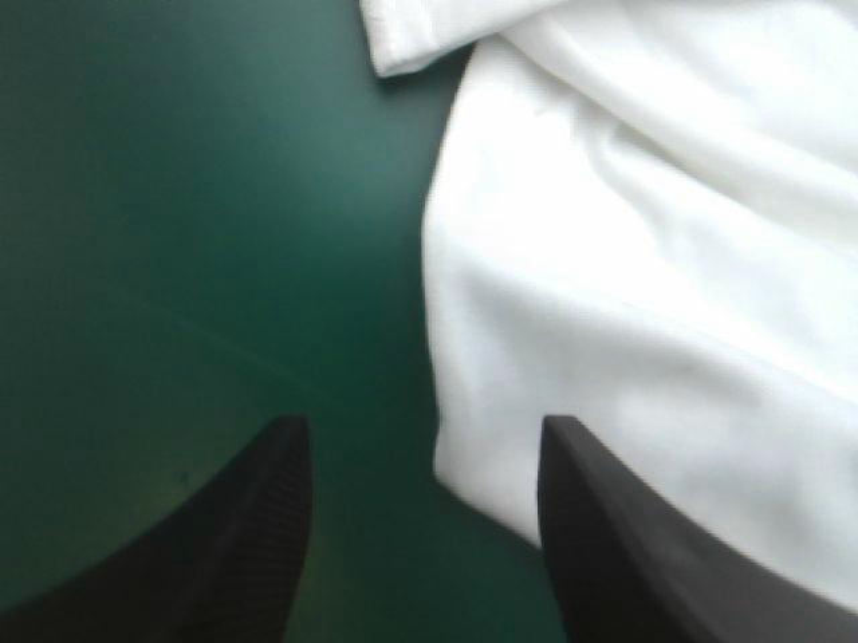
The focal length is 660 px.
What's the distance from my viewpoint to the sleeve? Answer in millimeters. A rough figure will do. About 165 millimetres.
How far apart are the fingertips and the cloth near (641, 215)? Answer in millimeters. A rough figure will do. 92 millimetres.
how much left or right till im lined up with the sleeve
Answer in millimeters. A rough figure will do. I'd say 4 millimetres left.
